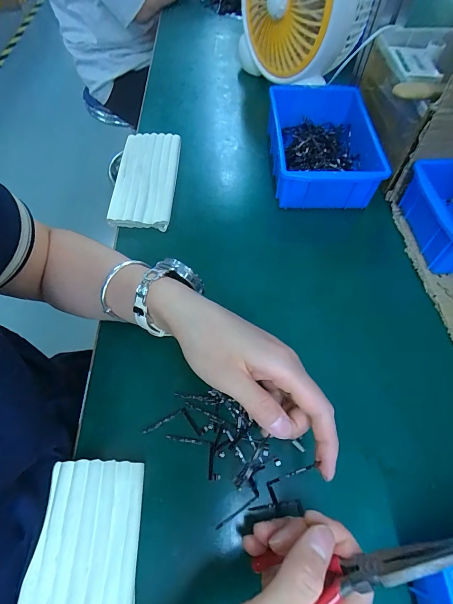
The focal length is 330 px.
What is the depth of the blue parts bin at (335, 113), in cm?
46.7
